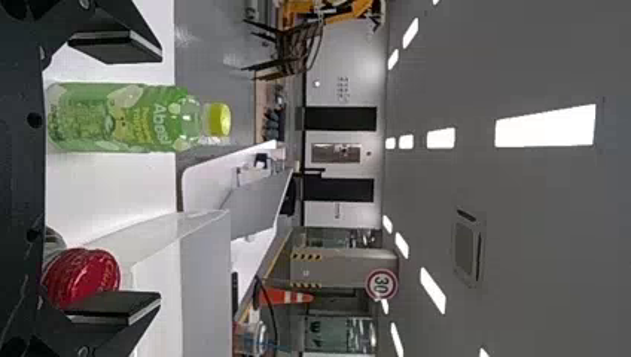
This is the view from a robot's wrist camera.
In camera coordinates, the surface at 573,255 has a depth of 185.5 centimeters.
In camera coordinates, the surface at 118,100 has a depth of 26.6 centimeters.
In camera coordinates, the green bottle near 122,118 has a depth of 26.4 centimeters.
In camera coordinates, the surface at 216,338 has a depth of 53.5 centimeters.
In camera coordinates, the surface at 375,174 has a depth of 761.5 centimeters.
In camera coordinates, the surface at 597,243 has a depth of 169.6 centimeters.
